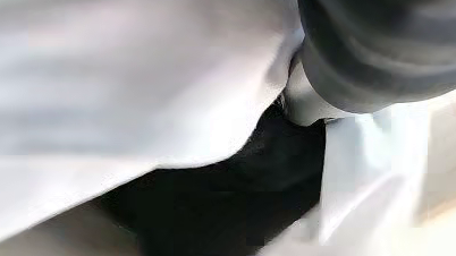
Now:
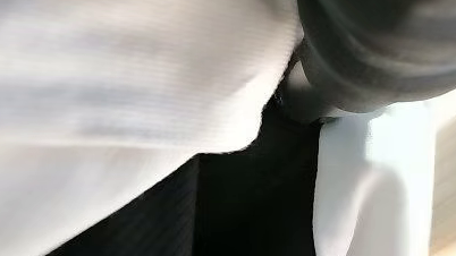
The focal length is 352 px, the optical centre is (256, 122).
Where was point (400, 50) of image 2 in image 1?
on the gripper
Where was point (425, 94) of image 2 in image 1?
on the gripper
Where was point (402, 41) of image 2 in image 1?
on the gripper
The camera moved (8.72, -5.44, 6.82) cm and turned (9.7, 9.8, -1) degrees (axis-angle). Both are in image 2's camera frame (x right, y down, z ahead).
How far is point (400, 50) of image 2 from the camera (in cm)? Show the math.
In image 1: it moves with the camera, so can't triangulate
Depth by eye ~ 6.2 cm
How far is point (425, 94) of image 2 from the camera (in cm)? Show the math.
In image 1: it moves with the camera, so can't triangulate
Depth by eye ~ 7.4 cm
